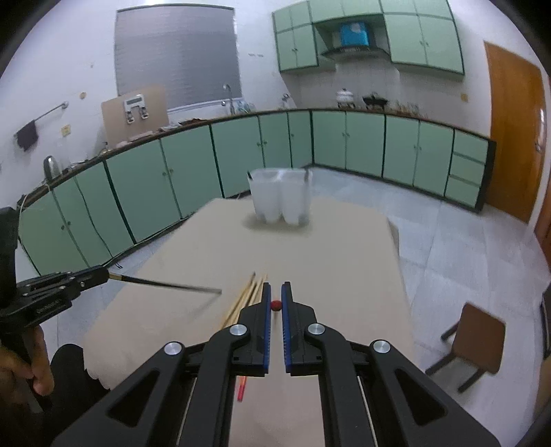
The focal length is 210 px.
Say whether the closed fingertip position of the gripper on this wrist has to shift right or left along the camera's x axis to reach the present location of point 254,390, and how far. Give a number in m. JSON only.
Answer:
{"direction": "left", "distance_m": 0.028}

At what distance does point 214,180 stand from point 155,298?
5.024 ft

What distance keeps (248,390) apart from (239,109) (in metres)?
2.584

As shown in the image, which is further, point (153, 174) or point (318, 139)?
point (318, 139)

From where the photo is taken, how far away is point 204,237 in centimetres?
53.2

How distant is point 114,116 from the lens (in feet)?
3.512

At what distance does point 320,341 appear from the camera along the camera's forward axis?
2.89 inches

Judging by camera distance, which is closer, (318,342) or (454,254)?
(318,342)

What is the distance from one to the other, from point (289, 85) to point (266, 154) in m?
1.517

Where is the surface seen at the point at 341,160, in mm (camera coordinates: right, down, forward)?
(799, -893, 2364)

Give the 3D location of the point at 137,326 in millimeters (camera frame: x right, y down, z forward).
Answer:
(-258, 172, 306)

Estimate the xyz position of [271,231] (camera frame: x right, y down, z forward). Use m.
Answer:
(-0.009, -0.006, 0.527)

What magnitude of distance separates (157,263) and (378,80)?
2.921 meters

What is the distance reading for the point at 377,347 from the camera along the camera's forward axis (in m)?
0.066

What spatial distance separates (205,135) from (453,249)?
6.798 feet

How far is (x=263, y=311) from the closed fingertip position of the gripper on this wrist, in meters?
0.033

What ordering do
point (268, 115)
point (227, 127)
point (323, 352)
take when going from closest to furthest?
1. point (323, 352)
2. point (227, 127)
3. point (268, 115)

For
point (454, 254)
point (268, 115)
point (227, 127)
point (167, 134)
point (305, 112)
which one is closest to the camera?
point (454, 254)

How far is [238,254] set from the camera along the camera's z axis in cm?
46.5

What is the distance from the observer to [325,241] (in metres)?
0.474

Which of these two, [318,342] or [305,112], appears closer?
[318,342]

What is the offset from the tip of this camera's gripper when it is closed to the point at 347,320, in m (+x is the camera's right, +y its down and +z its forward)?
(0.112, 0.099, 0.170)

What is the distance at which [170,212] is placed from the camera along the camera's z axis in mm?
1548

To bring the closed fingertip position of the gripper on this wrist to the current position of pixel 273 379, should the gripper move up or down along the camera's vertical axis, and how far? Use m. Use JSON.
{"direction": "down", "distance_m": 0.157}

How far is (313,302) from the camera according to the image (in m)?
0.338

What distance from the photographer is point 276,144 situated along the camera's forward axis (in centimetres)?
207.5

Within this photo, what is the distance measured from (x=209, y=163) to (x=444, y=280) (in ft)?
6.233
